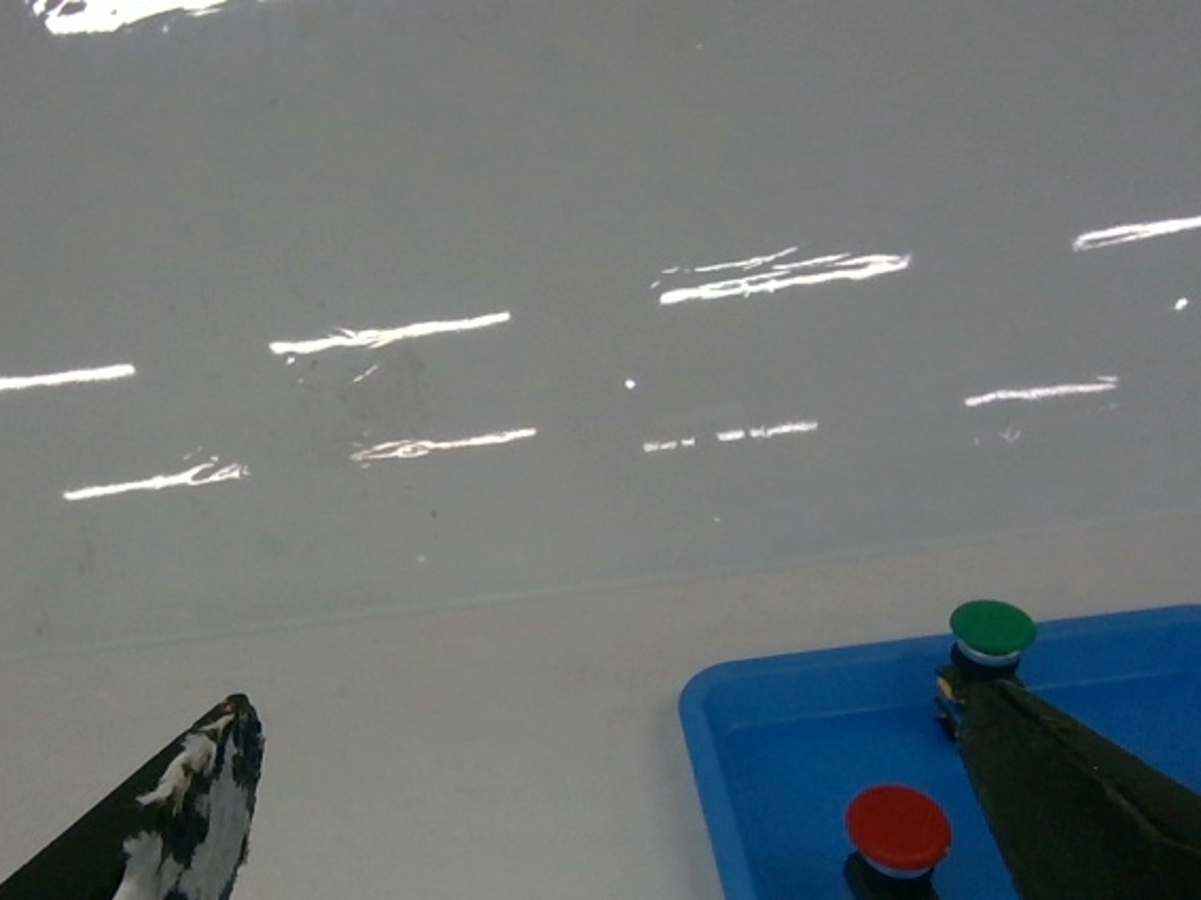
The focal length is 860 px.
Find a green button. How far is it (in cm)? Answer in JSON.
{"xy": [992, 625], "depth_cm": 42.0}
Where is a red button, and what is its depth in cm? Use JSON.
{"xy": [897, 824], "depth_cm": 32.8}
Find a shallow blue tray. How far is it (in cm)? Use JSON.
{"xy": [789, 735], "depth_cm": 47.1}
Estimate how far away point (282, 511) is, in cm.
63.5
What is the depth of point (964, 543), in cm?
61.8
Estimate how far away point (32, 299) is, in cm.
61.3
